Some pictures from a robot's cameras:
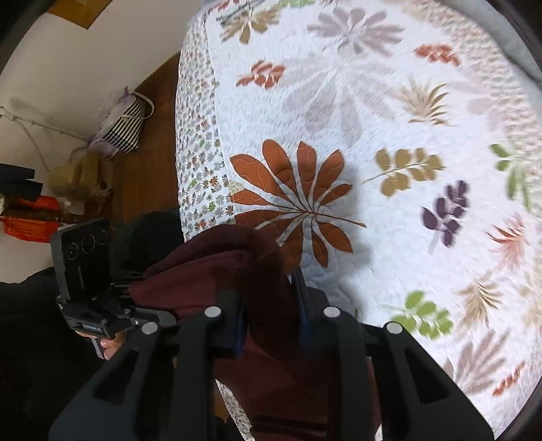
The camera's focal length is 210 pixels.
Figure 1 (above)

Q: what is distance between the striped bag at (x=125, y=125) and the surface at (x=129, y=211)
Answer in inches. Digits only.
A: 22.5
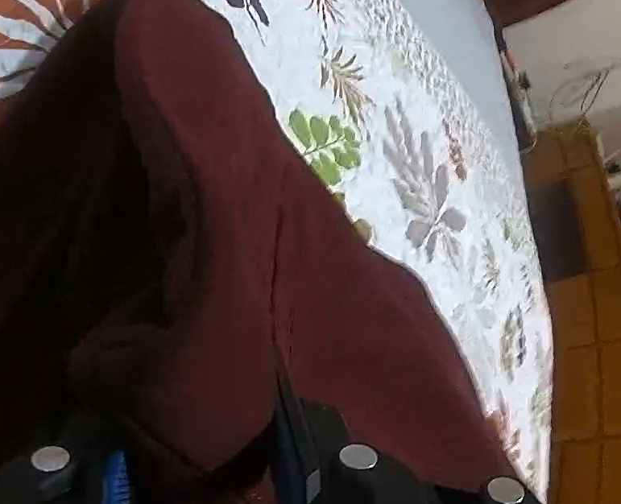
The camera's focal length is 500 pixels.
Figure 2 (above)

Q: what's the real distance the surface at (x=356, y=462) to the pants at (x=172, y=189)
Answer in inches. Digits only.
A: 2.7
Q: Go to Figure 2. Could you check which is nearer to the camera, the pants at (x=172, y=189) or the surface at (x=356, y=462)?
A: surface at (x=356, y=462)
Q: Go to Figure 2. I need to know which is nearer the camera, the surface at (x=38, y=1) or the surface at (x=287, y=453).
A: surface at (x=287, y=453)
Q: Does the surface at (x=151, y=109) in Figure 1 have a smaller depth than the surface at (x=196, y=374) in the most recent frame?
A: No
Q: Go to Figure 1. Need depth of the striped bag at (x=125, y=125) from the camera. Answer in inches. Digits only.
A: 37.8
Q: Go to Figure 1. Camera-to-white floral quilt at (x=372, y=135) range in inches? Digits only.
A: 8.5
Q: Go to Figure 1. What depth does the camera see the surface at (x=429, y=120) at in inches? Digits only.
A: 7.5
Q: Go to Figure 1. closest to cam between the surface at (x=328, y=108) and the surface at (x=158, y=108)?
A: surface at (x=328, y=108)
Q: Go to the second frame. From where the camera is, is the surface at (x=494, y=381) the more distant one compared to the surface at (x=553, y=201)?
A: No
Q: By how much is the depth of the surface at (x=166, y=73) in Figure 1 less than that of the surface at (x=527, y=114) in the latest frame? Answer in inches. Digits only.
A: 39.4
